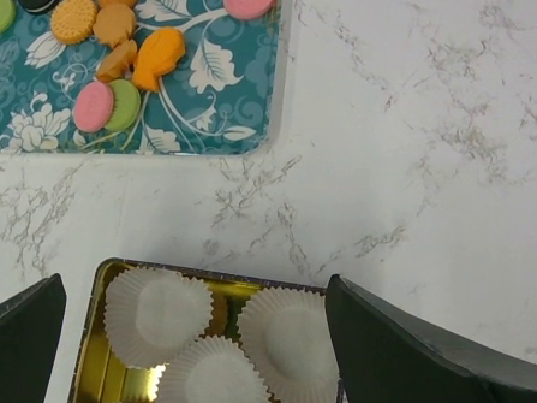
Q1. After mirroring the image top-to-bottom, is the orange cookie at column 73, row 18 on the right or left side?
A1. Left.

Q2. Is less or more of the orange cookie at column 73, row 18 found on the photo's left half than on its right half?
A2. More.

